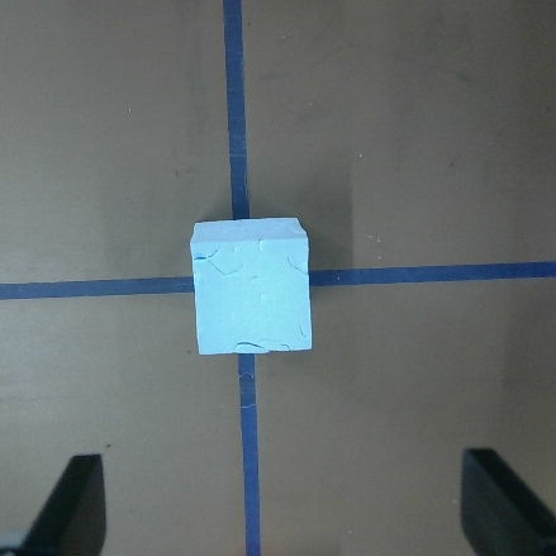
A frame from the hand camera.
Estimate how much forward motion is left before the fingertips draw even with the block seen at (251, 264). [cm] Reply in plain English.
14.1 cm or so.
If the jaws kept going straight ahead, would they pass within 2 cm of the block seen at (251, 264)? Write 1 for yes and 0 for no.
0
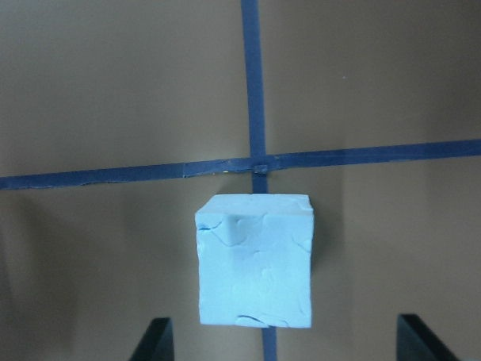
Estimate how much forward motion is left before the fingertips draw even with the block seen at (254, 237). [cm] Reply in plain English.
2.6 cm or so.
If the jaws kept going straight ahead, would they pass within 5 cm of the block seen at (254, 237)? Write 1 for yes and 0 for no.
1
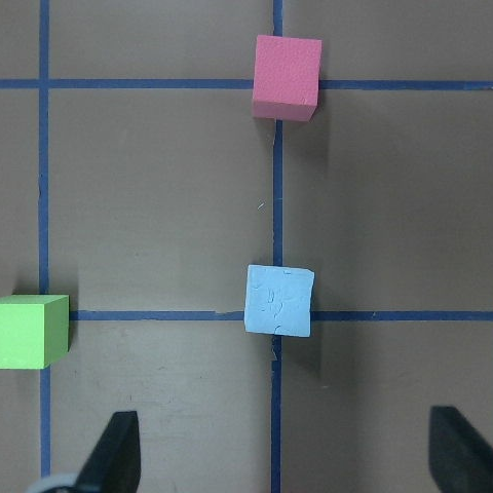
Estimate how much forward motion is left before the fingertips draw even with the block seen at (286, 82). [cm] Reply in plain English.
29.0 cm or so.
